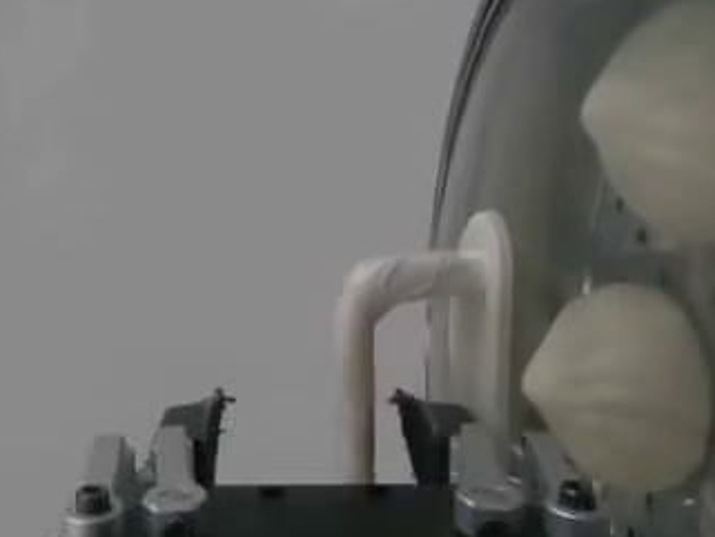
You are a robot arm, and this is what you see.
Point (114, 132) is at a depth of 53.2 cm.
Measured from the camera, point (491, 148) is 28.5 cm away.
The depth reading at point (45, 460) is 52.3 cm.
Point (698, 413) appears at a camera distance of 26.2 cm.
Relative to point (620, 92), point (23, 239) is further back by 29.6 cm.
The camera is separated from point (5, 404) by 51.8 cm.
